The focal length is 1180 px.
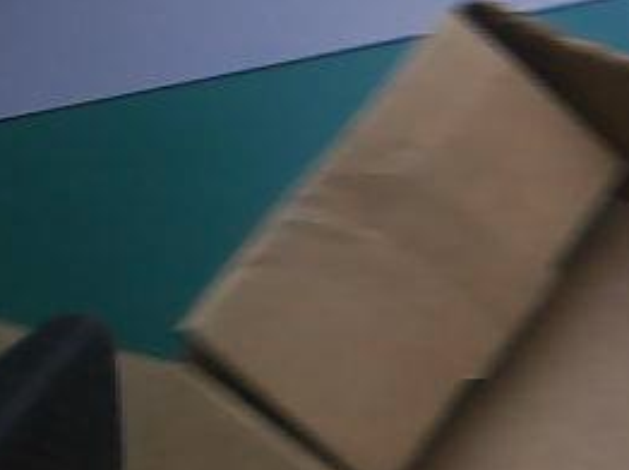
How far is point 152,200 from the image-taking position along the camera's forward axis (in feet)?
2.105

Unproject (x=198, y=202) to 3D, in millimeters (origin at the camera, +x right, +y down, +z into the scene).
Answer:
(-60, -17, 631)

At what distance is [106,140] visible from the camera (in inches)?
26.52

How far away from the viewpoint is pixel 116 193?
2.139 feet

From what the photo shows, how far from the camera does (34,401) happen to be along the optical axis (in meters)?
0.104

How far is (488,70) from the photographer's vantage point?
46.3cm

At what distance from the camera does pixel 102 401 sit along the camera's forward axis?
119 mm

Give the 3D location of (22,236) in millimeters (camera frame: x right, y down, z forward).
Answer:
(-154, -1, 657)

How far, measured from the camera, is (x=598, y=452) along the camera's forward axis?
1.610ft

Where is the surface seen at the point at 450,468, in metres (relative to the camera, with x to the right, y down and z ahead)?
(0.057, 0.097, 0.506)

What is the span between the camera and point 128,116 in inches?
26.69

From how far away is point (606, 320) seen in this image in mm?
516
